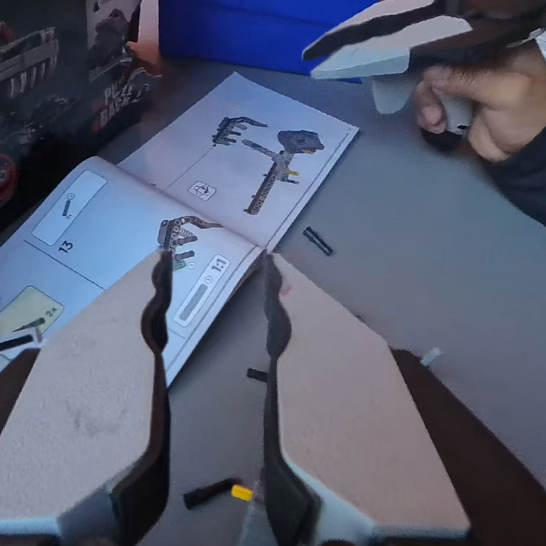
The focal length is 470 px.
I want to know how far pixel (412, 439) is from the camera.
A) 0.054 m
B) 0.077 m
-> B
For pixel (393, 0) and pixel (507, 472), whose distance to the camera is larger?
A) pixel (507, 472)
B) pixel (393, 0)
-> B
In terms of depth, which comes first from the camera: pixel (489, 469) or pixel (134, 233)?
A) pixel (489, 469)
B) pixel (134, 233)
-> A
